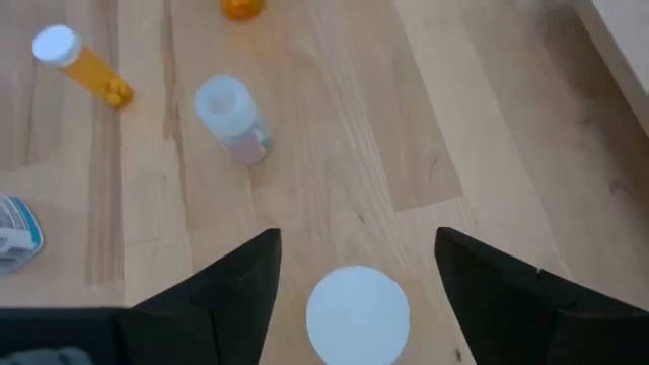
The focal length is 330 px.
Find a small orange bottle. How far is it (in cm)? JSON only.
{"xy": [59, 50], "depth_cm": 19.9}
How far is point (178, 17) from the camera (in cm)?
27.9
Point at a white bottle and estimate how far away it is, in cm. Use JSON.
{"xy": [224, 102], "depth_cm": 18.3}
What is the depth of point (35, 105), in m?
0.261
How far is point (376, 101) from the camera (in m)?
0.244
